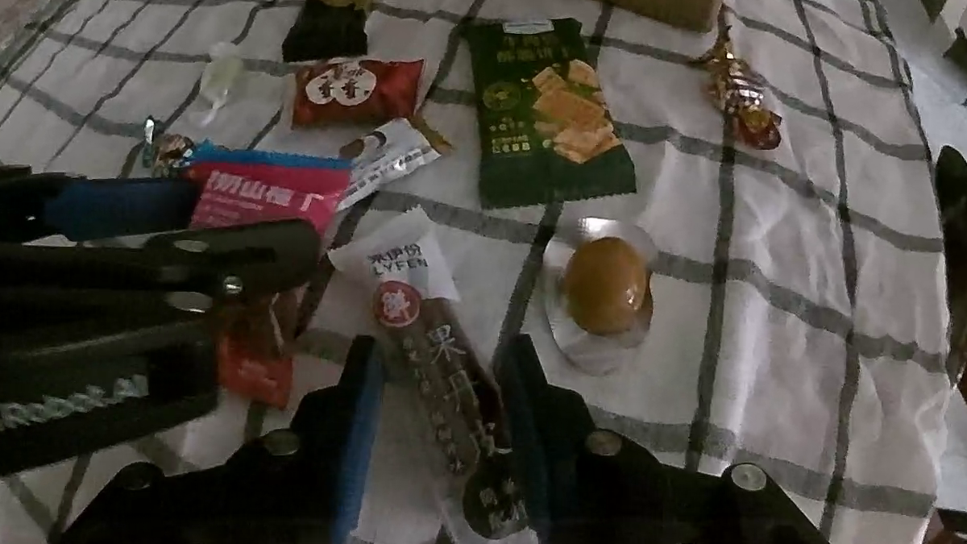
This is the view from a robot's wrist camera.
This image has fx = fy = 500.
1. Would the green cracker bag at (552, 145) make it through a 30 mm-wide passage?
no
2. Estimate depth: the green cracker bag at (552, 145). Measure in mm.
161 mm
